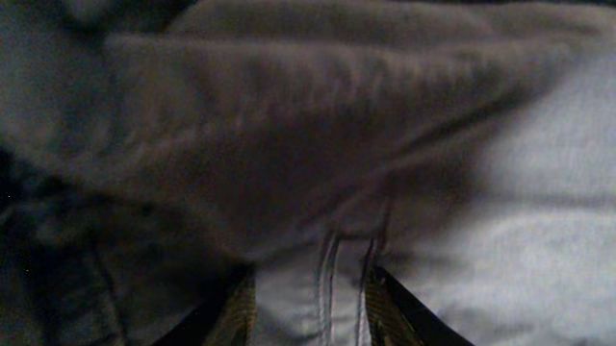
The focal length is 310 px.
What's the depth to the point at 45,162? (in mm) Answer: 86 millimeters
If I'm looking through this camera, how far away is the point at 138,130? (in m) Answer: 0.088 meters
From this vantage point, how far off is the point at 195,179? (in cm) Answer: 9.5 centimeters
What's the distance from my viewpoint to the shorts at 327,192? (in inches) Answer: 4.0 inches
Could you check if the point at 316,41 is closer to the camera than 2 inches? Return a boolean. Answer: false
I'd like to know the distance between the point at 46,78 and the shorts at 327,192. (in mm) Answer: 85 millimeters
